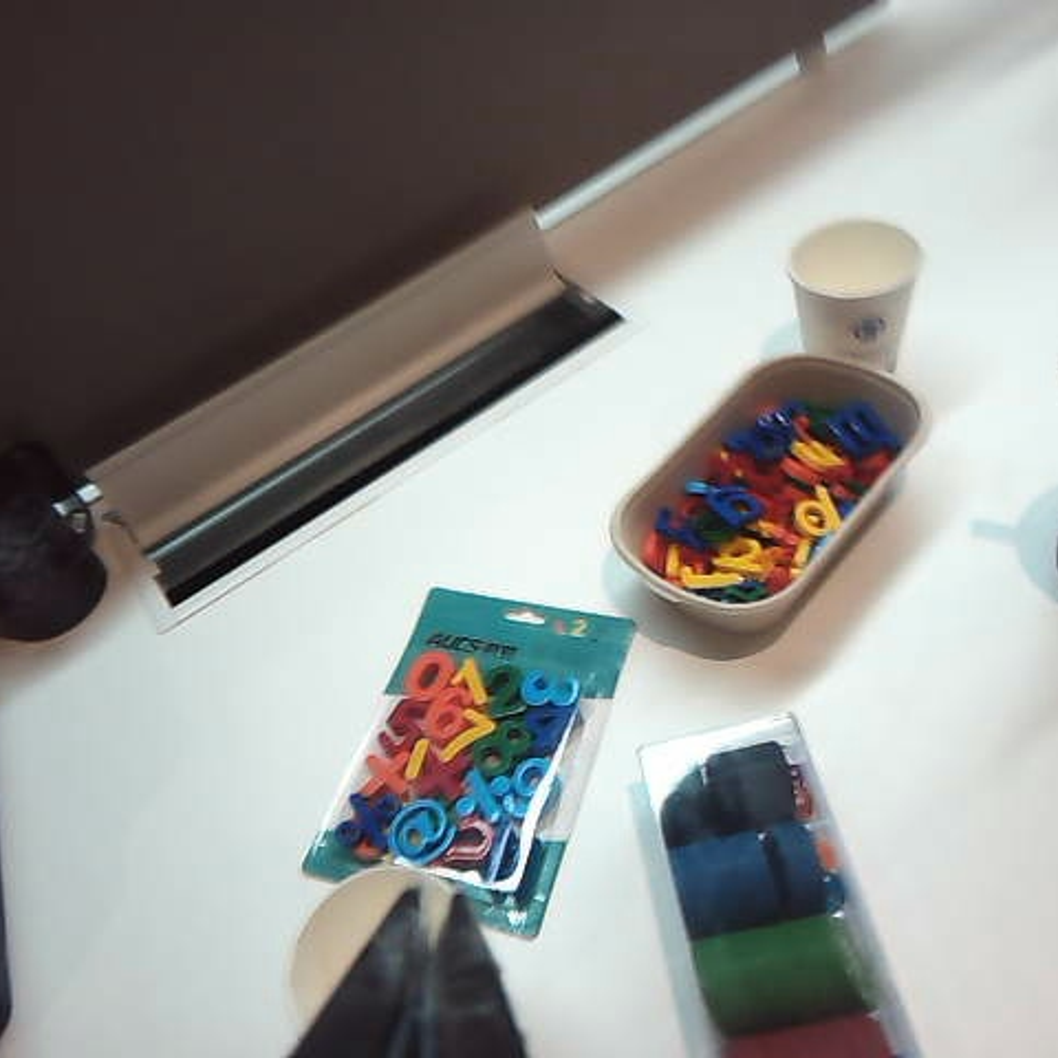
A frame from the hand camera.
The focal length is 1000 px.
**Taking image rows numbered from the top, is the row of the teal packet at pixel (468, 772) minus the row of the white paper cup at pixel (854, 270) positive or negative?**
positive

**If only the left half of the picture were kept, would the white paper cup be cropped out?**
yes

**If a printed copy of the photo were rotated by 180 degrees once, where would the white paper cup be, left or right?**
left

